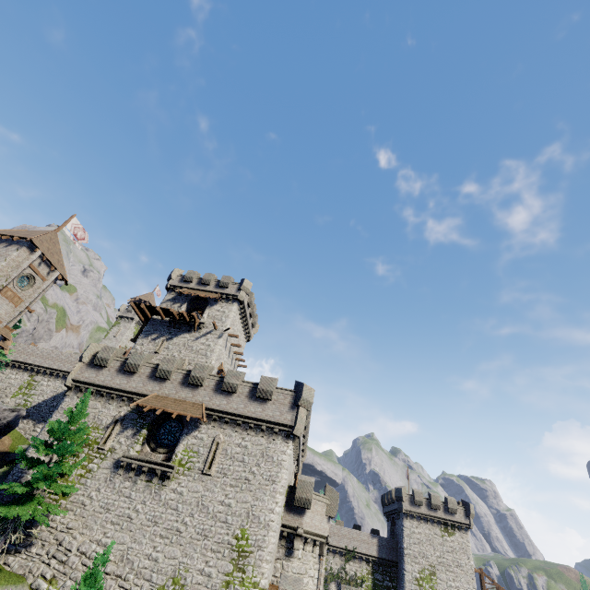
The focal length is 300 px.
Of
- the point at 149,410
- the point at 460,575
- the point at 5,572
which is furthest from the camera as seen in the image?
the point at 460,575

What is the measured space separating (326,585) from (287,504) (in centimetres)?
3197

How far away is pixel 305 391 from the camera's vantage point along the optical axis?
2441 centimetres

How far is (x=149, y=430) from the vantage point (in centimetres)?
2356

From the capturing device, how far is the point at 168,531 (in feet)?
63.1

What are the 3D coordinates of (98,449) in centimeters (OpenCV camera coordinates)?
(-1492, 1170, 2236)

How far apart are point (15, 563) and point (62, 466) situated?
17.5 feet

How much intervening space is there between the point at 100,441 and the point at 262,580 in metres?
15.2

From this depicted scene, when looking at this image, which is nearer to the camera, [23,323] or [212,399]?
[212,399]

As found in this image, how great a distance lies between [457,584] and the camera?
40.7 metres

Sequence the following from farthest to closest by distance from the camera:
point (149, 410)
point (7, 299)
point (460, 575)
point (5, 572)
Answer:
point (460, 575), point (7, 299), point (149, 410), point (5, 572)

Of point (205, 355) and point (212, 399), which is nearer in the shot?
point (212, 399)

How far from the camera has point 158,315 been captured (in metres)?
36.9

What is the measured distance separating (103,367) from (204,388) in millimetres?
9538

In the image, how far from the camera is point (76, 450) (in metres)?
19.6

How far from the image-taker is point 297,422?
2303cm

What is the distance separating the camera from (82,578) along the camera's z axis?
40.6 feet

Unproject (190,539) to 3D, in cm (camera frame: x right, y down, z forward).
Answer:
(-672, 1573, 1895)

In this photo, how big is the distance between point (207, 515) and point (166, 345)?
19.4 meters

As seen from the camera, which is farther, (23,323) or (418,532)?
(23,323)

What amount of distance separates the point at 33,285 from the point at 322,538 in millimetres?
39821

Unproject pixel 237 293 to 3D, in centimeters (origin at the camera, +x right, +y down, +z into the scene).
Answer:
(-757, -18, 3878)

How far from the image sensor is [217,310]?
37.6 meters
